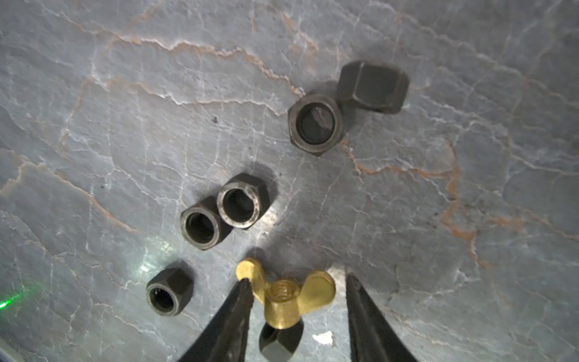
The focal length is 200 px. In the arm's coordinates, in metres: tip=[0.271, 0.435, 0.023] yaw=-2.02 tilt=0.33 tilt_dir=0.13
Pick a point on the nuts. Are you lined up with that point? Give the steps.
Nuts: at (238, 200)
Going straight down, the gripper lands at: (303, 294)
Error right in the image ≈ -0.035 m
Error up in the image ≈ 0.038 m
Image right, in the arm's axes = (cos(yaw), sin(yaw)) = (cos(-2.02), sin(-2.02)) = (-0.434, -0.901)
Image up, in the arm's axes = (-sin(yaw), cos(yaw)) = (0.901, -0.434)
Move = error right * image right + error up * image up = -0.035 * (-0.434, -0.901) + 0.038 * (0.901, -0.434) = (0.049, 0.015) m
New position = tip + move = (0.271, 0.435) + (0.049, 0.015) = (0.320, 0.450) m
Distance to move = sqrt(0.049^2 + 0.015^2) = 0.051 m
Lined up (within 0.02 m)? 0.051 >= 0.02, so no
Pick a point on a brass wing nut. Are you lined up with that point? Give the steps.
Brass wing nut: at (283, 298)
Going straight down, the gripper lands at: (303, 294)
Error right in the image ≈ -0.009 m
Error up in the image ≈ -0.001 m
Image right, in the arm's axes = (cos(yaw), sin(yaw)) = (cos(-2.02), sin(-2.02)) = (-0.434, -0.901)
Image up, in the arm's axes = (-sin(yaw), cos(yaw)) = (0.901, -0.434)
Move = error right * image right + error up * image up = -0.009 * (-0.434, -0.901) + (-0.001) * (0.901, -0.434) = (0.003, 0.009) m
New position = tip + move = (0.271, 0.435) + (0.003, 0.009) = (0.274, 0.444) m
Distance to move = sqrt(0.003^2 + 0.009^2) = 0.009 m
Lined up (within 0.02 m)? 0.009 < 0.02, so yes
